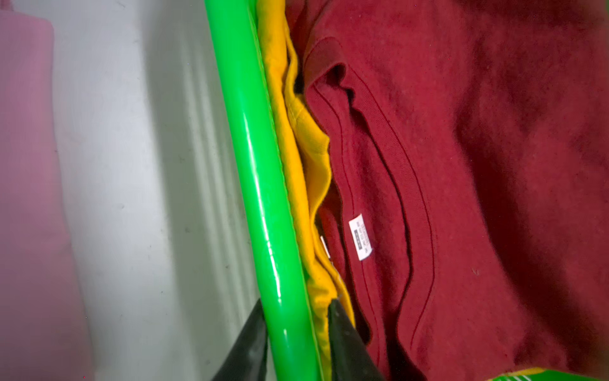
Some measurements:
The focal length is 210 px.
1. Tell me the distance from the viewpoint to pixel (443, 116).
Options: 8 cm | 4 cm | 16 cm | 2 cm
16 cm
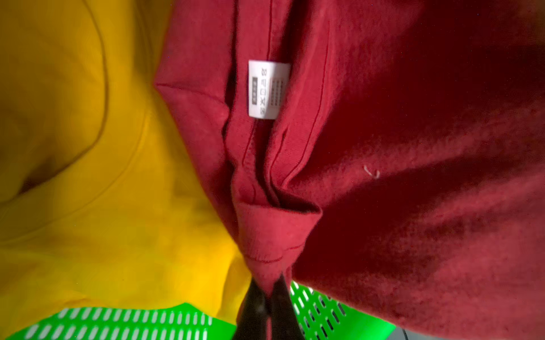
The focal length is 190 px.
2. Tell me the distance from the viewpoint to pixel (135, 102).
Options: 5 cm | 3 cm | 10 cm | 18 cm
10 cm
